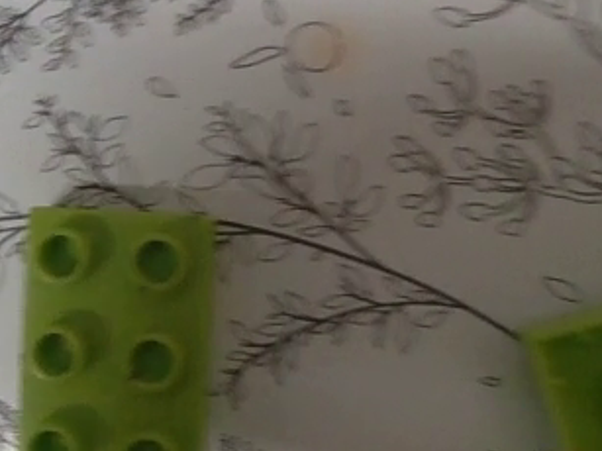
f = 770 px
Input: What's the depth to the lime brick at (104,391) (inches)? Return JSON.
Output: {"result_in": 4.9}
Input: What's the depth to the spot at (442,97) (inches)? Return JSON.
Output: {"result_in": 5.3}
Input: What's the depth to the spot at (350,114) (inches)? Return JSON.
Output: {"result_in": 5.3}
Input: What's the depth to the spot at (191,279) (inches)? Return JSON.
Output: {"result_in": 4.9}
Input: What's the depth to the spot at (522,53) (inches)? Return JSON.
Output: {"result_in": 5.3}
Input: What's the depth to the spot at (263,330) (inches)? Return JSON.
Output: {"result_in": 5.3}
